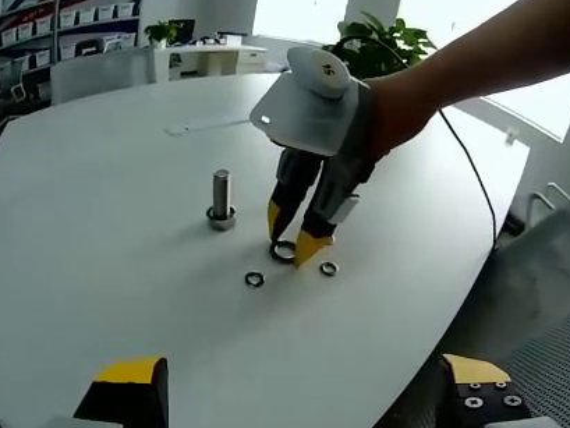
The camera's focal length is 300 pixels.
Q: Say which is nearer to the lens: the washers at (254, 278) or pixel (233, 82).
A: The washers at (254, 278).
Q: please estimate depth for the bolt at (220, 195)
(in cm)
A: 31.4cm.
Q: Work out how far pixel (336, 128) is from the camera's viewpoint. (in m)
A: 0.200m.
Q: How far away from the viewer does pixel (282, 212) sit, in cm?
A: 30.4cm.
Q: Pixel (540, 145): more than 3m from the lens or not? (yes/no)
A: No.
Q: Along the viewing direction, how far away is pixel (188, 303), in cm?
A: 24.4cm.
